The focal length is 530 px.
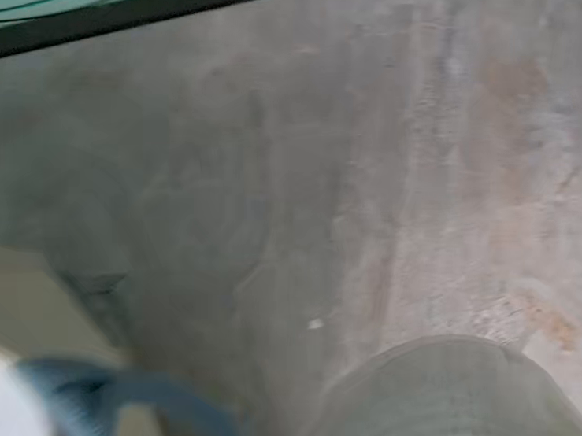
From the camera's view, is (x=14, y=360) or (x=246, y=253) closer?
(x=14, y=360)

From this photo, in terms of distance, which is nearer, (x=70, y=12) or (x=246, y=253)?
(x=246, y=253)

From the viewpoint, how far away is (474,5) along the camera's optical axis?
45.5cm

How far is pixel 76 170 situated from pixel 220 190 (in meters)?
0.103

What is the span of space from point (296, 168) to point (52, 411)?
265 millimetres

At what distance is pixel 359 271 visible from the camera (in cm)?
39.9

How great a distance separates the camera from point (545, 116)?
406mm

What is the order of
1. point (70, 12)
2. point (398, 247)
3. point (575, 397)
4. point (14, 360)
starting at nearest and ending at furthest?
point (14, 360) < point (575, 397) < point (398, 247) < point (70, 12)

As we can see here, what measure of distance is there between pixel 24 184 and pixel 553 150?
0.391 meters

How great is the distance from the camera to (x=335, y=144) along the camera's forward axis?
43.8 cm

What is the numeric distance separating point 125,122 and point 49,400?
0.996 ft

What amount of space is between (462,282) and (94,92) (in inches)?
12.19

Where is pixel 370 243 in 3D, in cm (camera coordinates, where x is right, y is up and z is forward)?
(5.9, -1.7, 40.4)

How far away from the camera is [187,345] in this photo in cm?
41.2

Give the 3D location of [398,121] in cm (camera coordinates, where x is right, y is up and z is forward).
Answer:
(8.5, 7.2, 43.3)

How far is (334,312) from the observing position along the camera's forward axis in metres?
0.394

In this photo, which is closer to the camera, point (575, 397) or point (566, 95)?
point (575, 397)

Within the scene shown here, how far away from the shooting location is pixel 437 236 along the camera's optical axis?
39.3 centimetres

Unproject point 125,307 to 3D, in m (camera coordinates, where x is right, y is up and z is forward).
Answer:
(-0.108, -0.062, 0.432)

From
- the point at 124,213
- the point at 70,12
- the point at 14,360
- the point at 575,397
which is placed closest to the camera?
the point at 14,360

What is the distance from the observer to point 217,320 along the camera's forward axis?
1.355 feet

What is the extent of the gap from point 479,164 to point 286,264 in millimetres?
163

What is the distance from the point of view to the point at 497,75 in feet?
1.405
